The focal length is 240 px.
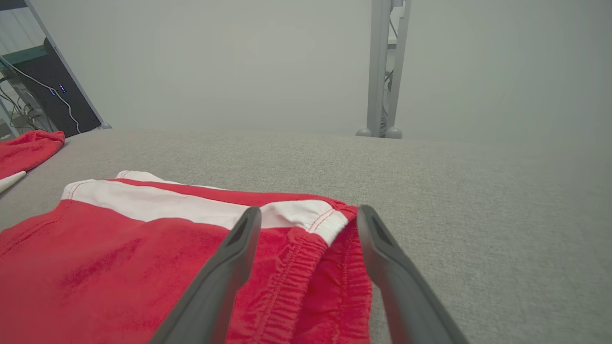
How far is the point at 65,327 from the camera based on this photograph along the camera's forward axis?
12.5cm

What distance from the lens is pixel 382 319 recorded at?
126 millimetres

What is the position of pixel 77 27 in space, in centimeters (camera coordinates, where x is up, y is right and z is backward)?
(42.2, -66.3, -69.5)

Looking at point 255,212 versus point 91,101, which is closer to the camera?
point 255,212

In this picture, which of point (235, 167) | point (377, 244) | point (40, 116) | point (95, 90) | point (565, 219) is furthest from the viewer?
point (40, 116)

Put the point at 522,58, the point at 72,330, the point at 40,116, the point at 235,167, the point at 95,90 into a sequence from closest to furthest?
1. the point at 72,330
2. the point at 235,167
3. the point at 522,58
4. the point at 95,90
5. the point at 40,116

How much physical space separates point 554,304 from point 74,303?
0.936ft

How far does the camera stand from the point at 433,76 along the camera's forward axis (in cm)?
52.0

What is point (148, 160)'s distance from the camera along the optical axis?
1.060 ft

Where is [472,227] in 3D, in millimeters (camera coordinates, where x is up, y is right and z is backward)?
(-42, 125, -176)

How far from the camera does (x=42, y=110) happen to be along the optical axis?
1.271 m

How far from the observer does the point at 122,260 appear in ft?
0.524

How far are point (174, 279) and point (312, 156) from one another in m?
0.192

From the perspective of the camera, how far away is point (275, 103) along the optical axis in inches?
25.86

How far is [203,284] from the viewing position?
2.59 inches

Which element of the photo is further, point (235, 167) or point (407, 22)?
point (407, 22)

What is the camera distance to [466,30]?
1.504ft

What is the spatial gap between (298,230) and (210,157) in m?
0.223

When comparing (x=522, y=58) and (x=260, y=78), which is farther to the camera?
(x=260, y=78)

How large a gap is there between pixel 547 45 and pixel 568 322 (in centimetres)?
52.7

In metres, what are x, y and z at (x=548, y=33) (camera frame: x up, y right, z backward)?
(0.245, 0.425, -0.418)

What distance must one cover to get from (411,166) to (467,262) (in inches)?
4.86

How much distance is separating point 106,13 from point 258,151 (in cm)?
69.8
